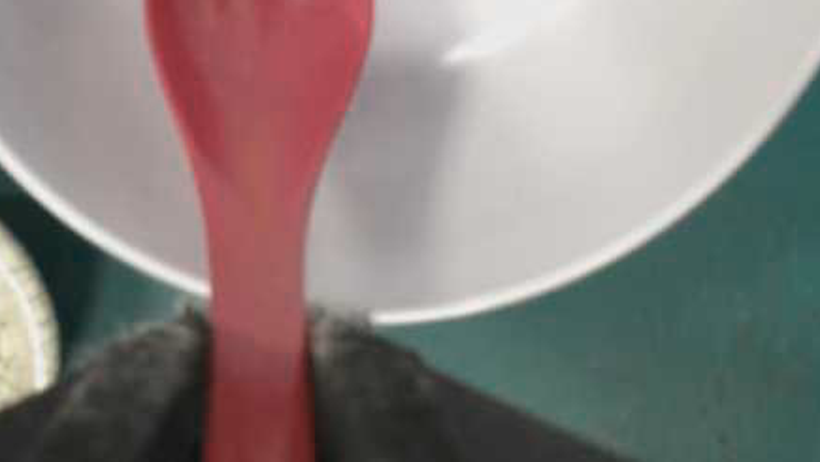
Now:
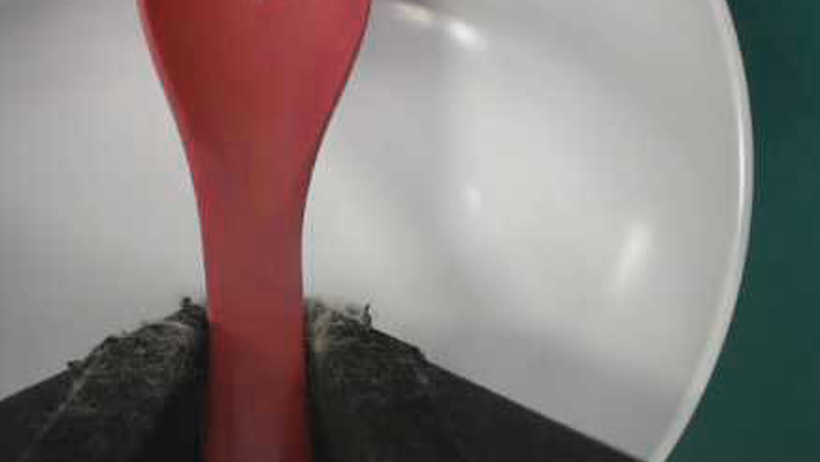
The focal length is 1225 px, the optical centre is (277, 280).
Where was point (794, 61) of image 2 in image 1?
out of view
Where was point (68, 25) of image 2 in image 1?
out of view
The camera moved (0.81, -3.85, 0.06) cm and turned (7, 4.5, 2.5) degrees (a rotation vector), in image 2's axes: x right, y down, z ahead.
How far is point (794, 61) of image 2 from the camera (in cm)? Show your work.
Match in image 1: out of view, so can't triangulate
Depth by eye ≈ 24.3 cm
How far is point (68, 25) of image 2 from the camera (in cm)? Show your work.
Match in image 1: out of view, so can't triangulate
Depth by eye ≈ 22.1 cm
